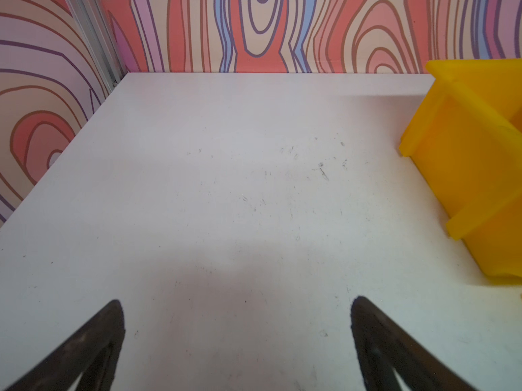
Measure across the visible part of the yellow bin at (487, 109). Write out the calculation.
Real span ≈ 16.5 cm
Opposite edges: (477, 60), (477, 262)
Span in the image = 262 − 60 = 202 px
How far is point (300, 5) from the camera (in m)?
0.339
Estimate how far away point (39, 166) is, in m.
0.300
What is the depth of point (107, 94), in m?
0.423
